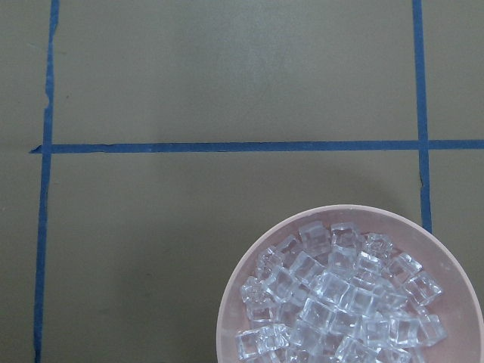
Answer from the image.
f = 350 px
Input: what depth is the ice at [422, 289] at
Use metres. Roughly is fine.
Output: 0.30 m
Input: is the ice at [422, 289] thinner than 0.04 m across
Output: yes
